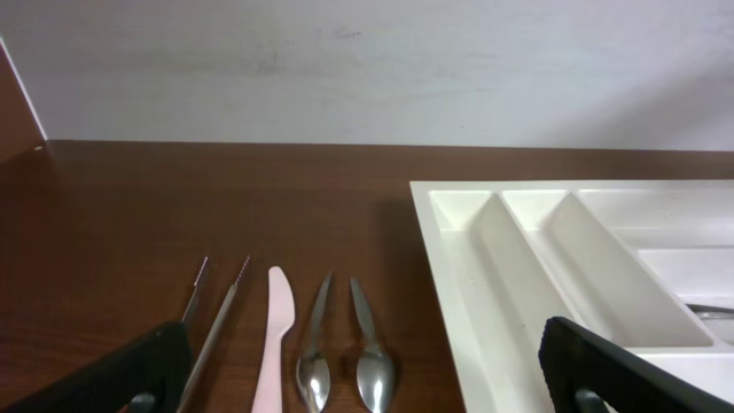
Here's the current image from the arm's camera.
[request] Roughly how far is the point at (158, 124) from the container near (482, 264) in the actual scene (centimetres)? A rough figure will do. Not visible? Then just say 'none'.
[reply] 55 centimetres
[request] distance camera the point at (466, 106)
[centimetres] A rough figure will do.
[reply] 59 centimetres
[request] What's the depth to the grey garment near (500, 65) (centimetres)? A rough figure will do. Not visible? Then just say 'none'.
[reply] none
